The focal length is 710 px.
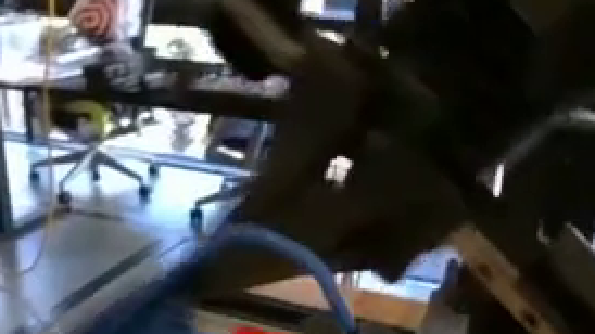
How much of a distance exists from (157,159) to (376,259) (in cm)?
365.3

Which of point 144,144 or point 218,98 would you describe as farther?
point 144,144

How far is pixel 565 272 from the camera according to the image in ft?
0.71

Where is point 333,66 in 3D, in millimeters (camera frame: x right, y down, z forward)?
(12, -33, 238)

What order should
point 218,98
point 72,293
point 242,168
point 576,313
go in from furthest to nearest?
point 242,168, point 72,293, point 218,98, point 576,313

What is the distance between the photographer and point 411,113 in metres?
0.23

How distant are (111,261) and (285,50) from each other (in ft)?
9.54

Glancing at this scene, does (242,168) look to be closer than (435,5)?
No

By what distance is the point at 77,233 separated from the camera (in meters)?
3.33

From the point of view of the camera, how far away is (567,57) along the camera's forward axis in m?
0.20

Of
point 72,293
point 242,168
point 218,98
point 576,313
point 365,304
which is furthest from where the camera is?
point 242,168

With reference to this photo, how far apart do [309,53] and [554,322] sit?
0.12 metres

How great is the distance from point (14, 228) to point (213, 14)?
10.588ft

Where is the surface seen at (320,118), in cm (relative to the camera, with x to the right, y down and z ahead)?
(0.7, -1.5, 23.3)

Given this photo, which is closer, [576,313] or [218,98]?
[576,313]

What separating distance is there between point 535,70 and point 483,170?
0.04 meters

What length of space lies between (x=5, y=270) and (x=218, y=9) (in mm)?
2907

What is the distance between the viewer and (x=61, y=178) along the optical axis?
12.176 feet

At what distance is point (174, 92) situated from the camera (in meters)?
2.20

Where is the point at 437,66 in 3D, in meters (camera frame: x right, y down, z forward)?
(0.044, -0.031, 0.229)

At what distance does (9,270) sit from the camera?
288.0 centimetres

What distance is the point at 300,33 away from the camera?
258 millimetres

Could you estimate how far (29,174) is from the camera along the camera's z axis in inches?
148.63
